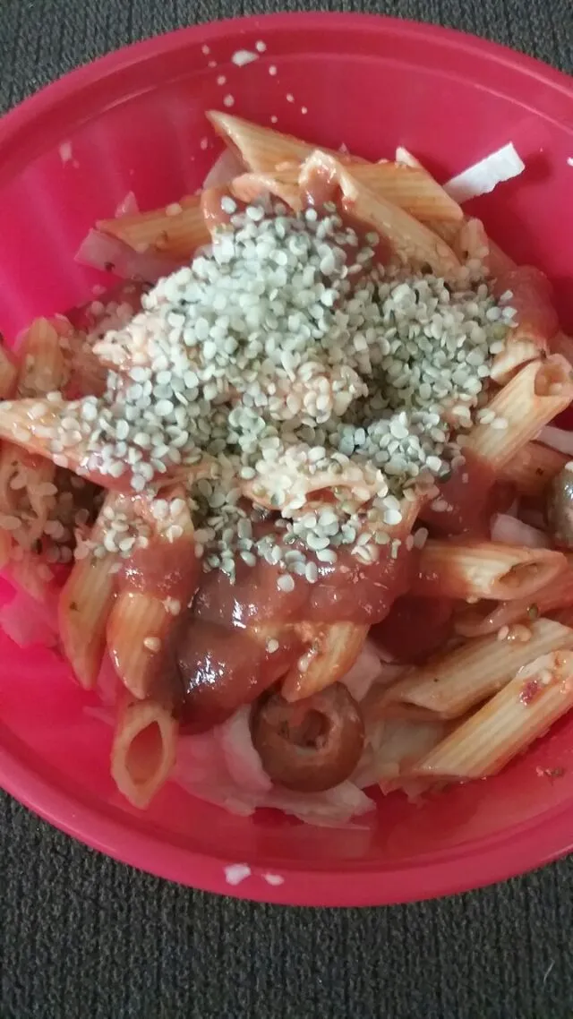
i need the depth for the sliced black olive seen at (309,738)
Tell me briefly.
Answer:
Measured from the camera, the sliced black olive seen at (309,738) is 23.9 cm away.
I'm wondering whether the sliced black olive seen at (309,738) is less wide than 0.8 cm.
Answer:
no
